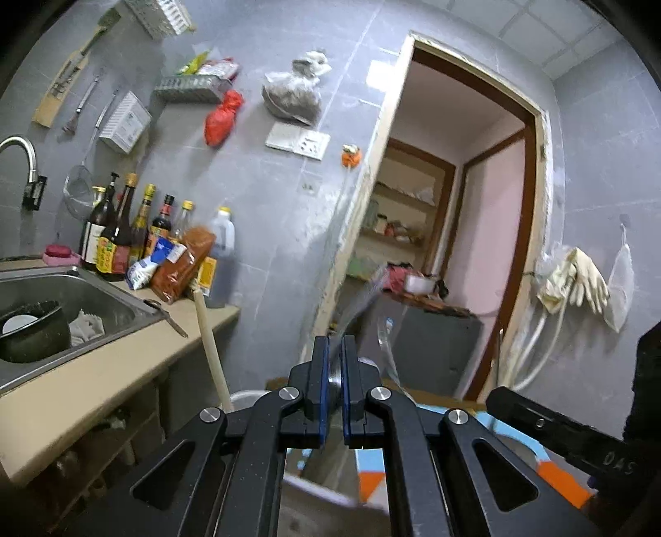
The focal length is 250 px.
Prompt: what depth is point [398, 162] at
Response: 202.8 cm.

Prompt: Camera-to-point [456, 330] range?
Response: 112.8 cm.

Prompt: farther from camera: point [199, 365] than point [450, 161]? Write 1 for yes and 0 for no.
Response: 0

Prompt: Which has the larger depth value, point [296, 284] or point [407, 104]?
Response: Point [407, 104].

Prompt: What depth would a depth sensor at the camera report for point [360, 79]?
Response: 64.5 cm.

